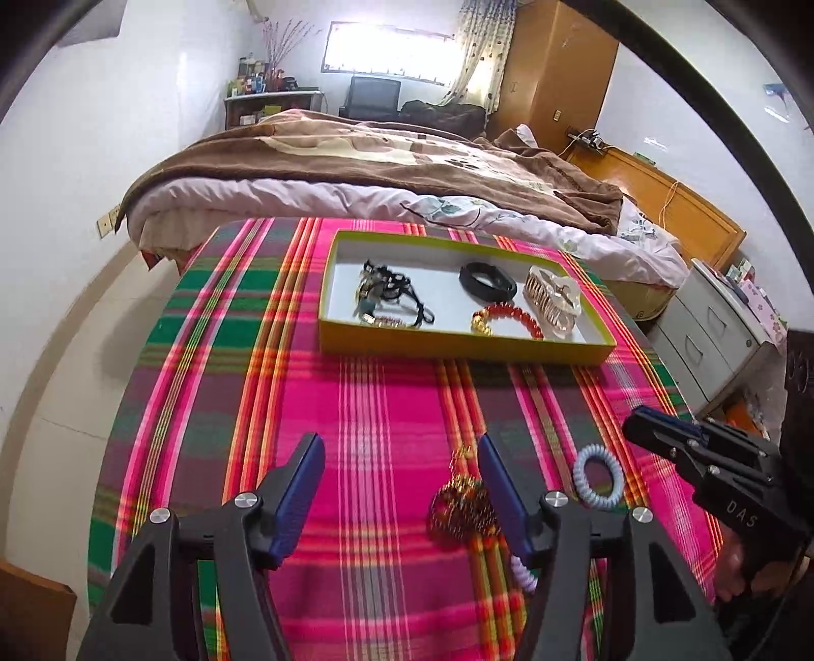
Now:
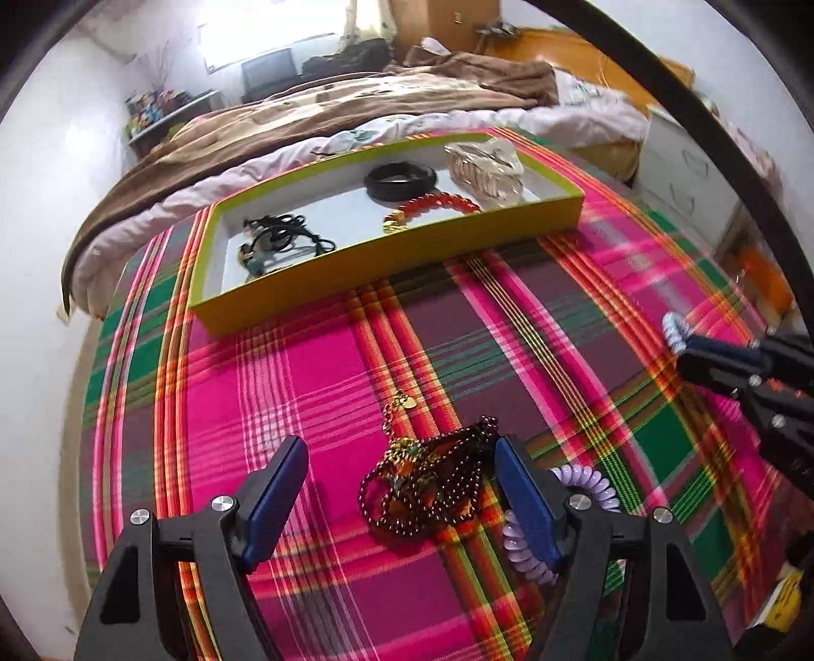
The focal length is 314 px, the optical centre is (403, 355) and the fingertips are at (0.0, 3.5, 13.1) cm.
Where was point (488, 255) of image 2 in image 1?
[537, 369]
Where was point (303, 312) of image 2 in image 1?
[401, 362]
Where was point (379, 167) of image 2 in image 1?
[474, 262]
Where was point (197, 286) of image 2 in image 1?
[323, 303]
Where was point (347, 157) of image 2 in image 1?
[451, 240]
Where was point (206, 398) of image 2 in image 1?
[305, 395]
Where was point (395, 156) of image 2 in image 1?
[488, 258]
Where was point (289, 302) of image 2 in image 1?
[392, 349]
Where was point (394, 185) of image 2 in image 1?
[484, 286]
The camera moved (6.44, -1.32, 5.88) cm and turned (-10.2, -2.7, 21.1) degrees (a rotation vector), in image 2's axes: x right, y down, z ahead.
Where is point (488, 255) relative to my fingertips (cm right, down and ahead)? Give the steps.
Same point in image 1: (537, 369)
Lens distortion: too large to triangulate
Depth by eye ≈ 19.6 cm
Right of the camera ≈ 5.7 cm
Down from the camera ≈ -6.7 cm
From the fingertips = (right, down, depth) - fingertips = (5.7, -6.7, 19.6) - (0.0, 3.5, 13.1) = (5.7, -10.2, 6.5) cm
Would closing now pinch that exact spot? no
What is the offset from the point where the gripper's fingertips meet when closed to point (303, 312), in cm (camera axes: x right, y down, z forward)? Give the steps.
Same point in image 1: (401, 362)
Lens distortion: small
Corrected for the turn = (401, 362) rotated by (10.2, 2.7, -21.1) degrees = (408, 304)
Parallax in x = 408 - 303 = 105 px
Pixels from centre = 408 - 403 = 5 px
Depth = (focal length × move right - pixels from centre × move ahead) / parallax = (314 × 6.44 - 5 × 5.88) / 105 = (2022.16 - 29.4) / 105 = 1992.76 / 105 = 19.0 cm
Right of the camera ≈ -6.3 cm
Down from the camera ≈ -2.7 cm
From the fingertips = (right, down, depth) - fingertips = (-6.3, -2.7, 19.0) - (0.0, 3.5, 13.1) = (-6.3, -6.2, 5.9) cm
Would closing now pinch that exact spot? no
